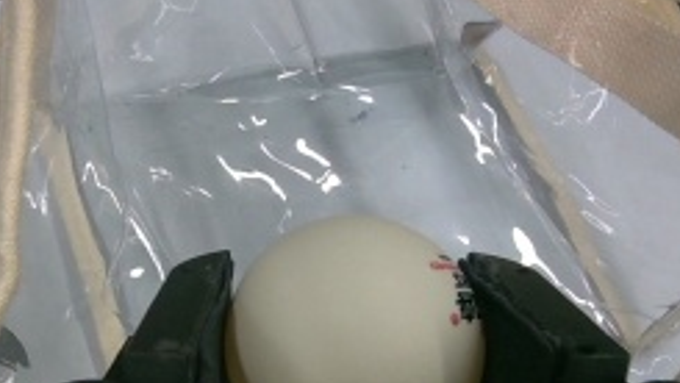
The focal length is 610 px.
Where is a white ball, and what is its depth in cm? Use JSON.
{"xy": [353, 339], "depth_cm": 8.1}
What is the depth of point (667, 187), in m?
0.35
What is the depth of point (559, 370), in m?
0.07
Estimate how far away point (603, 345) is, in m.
0.07
